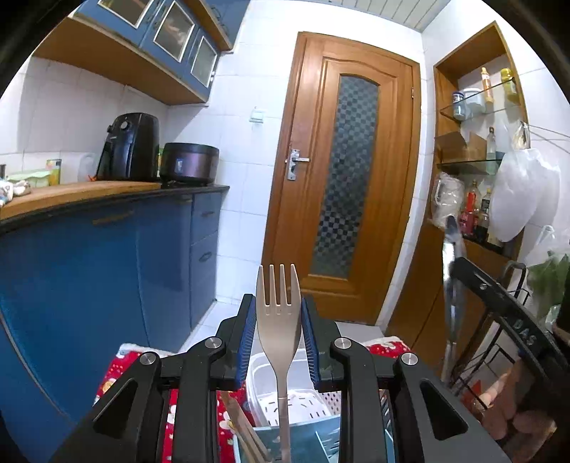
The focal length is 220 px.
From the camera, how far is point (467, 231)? 29.4 inches.
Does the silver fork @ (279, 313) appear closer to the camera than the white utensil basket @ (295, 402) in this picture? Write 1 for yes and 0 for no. 1
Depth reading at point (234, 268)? 55.6 inches.
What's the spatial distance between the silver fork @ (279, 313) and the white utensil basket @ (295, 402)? 9.5 inches.
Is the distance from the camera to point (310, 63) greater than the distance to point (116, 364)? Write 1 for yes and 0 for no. 1
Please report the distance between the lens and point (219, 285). 57.2 inches.
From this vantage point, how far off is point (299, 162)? 46.6 inches.
